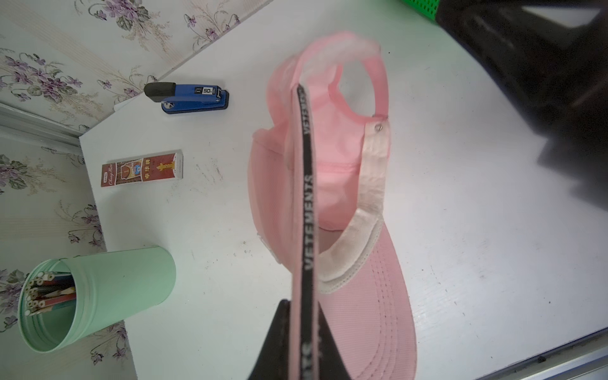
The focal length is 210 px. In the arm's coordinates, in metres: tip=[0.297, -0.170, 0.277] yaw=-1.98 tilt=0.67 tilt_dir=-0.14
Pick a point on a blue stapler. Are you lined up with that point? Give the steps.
Blue stapler: pixel (191, 95)
Going straight down, the gripper lands at: (334, 248)
Gap right in the image ≈ -0.257 m
Gap up in the image ≈ 0.266 m
Image right, in the arm's axes = (cos(yaw), sin(yaw)) = (cos(-1.98), sin(-1.98)) = (-0.398, -0.917)
Image up, in the arm's axes = (-sin(yaw), cos(yaw)) = (0.917, -0.398)
Move = gap right * image right + gap up * image up = -0.257 * (-0.398, -0.917) + 0.266 * (0.917, -0.398) = (0.346, 0.130) m
Target = tip + move = (0.297, -0.170) + (0.346, 0.130) = (0.643, -0.040) m
Distance to move = sqrt(0.346^2 + 0.130^2) = 0.370 m
Lined up (within 0.02 m)? 0.370 >= 0.02, so no
